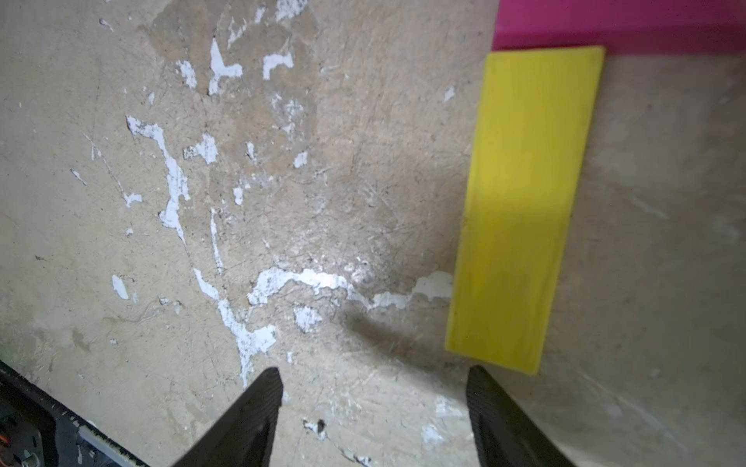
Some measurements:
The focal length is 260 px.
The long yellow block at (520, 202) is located 75 millimetres from the end effector's fingertips.
